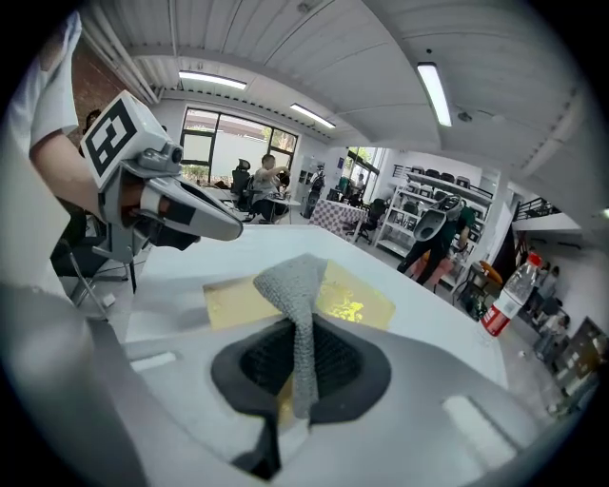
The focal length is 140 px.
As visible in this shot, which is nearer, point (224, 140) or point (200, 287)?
point (200, 287)

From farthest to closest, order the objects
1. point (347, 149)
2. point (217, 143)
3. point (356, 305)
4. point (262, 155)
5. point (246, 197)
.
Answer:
point (347, 149), point (262, 155), point (217, 143), point (246, 197), point (356, 305)

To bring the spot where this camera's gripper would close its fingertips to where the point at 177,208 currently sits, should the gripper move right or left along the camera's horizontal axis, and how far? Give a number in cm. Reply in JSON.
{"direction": "left", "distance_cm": 11.0}

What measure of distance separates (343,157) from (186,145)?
5656 millimetres

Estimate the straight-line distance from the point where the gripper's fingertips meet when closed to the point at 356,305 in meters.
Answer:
0.118

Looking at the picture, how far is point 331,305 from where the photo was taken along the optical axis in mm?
181

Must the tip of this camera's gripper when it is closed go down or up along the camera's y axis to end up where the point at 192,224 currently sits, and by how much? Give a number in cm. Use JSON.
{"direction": "up", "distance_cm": 7.1}

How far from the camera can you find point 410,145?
2.875 m

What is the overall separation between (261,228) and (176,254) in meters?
0.282

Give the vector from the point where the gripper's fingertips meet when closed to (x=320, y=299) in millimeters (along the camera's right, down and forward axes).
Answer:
(28, 25, 82)

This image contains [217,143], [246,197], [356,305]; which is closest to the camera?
[356,305]

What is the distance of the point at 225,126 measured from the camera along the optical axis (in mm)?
3232

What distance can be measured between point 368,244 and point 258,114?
4.851m

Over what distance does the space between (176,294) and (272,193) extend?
2008 millimetres

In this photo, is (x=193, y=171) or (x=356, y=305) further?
(x=193, y=171)

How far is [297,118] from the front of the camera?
3682 mm

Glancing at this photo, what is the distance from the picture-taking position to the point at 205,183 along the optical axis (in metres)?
3.677

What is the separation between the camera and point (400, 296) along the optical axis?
1.048 ft

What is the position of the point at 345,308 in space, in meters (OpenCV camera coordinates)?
(0.055, 0.089, 0.180)

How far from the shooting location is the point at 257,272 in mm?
294

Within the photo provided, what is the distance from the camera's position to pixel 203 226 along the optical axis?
0.410ft

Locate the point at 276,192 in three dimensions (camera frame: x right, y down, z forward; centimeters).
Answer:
(-42.9, -75.6, 209.4)

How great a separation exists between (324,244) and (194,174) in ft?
15.880

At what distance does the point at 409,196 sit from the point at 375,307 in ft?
12.732

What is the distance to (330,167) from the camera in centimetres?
537.1

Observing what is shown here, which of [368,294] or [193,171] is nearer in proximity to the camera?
[368,294]

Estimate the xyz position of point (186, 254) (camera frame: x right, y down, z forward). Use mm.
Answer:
(-275, 28, 277)
